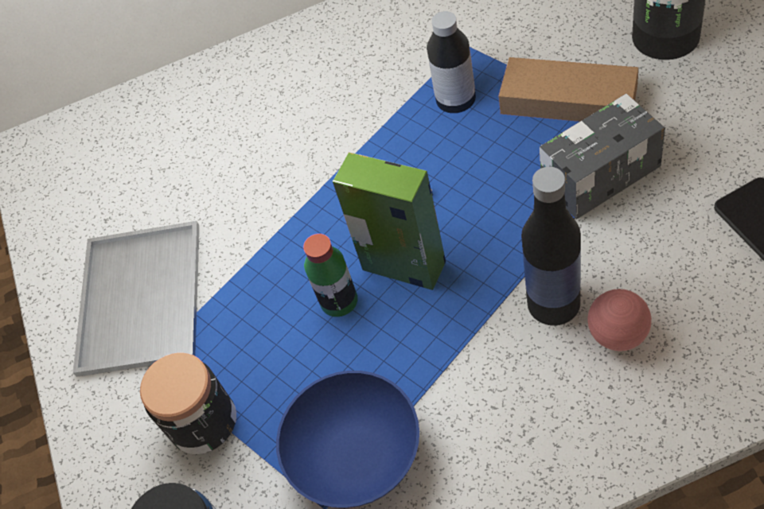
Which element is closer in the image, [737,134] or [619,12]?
[737,134]

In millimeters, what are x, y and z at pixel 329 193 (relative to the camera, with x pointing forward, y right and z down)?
(1256, -67, -78)

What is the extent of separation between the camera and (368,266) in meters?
1.17

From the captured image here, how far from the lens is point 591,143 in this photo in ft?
3.73

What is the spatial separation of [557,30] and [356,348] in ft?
1.78

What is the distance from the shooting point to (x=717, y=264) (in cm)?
111.1

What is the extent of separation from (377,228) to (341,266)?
5.9 cm

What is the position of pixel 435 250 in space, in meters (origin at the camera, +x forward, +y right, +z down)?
(1.121, 0.061, -0.004)

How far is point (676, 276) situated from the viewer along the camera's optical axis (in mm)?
1111

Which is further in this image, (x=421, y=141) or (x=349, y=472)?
(x=421, y=141)

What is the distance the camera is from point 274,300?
118.1cm

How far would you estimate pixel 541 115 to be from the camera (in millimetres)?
1261

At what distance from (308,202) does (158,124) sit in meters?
0.28

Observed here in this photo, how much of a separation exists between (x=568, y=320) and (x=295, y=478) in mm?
347

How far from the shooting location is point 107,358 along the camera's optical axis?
3.841ft

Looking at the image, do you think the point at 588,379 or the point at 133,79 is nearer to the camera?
the point at 588,379

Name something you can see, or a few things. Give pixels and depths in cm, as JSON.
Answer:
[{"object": "ball", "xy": [619, 320], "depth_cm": 102.3}, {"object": "bottle", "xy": [450, 64], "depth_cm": 122.0}]

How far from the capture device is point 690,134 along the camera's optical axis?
1.22 meters
